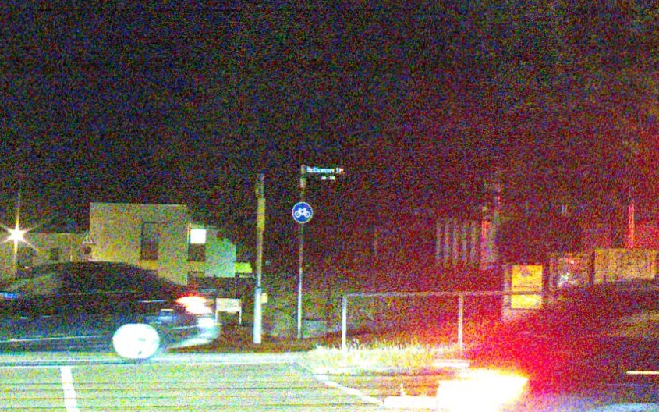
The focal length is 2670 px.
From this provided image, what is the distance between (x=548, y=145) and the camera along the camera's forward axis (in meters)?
52.6

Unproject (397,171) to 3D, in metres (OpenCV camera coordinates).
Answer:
(1.48, -0.75, 58.18)

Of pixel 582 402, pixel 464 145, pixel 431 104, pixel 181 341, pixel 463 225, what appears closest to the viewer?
pixel 582 402

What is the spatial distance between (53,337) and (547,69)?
57.9ft

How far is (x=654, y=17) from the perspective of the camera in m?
52.7

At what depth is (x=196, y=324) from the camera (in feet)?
120

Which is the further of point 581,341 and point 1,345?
point 1,345

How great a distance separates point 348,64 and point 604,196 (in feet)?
29.8

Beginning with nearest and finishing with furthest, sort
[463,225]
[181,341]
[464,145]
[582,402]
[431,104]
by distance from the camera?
[582,402], [181,341], [464,145], [431,104], [463,225]

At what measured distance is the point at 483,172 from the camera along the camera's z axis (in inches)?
2313

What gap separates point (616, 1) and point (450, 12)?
7.43 meters

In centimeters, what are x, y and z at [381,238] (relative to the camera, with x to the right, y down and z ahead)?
(119, 73, 6090)

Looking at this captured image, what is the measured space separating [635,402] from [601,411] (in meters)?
0.20

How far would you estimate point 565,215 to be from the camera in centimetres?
6212

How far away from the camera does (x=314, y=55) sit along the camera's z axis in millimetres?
58942

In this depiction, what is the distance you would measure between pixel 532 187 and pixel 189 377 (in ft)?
68.1

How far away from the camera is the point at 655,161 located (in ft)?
168

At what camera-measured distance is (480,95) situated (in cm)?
5896

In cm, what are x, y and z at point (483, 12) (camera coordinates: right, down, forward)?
(346, -431, 6020)

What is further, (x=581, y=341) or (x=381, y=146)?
(x=381, y=146)

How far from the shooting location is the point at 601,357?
14738 mm

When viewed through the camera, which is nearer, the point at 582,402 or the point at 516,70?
the point at 582,402

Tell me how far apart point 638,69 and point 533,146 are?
154 inches
